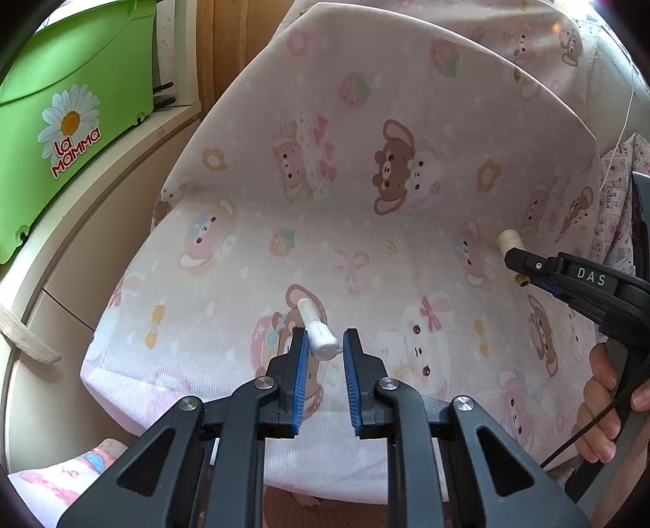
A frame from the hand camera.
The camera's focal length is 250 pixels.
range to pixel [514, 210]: 7.9 inches
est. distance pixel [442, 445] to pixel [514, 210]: 9.7 inches
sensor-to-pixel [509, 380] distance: 6.2 inches
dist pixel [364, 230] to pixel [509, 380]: 7.8 inches
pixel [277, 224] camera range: 8.8 inches
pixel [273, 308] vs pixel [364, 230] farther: pixel [364, 230]
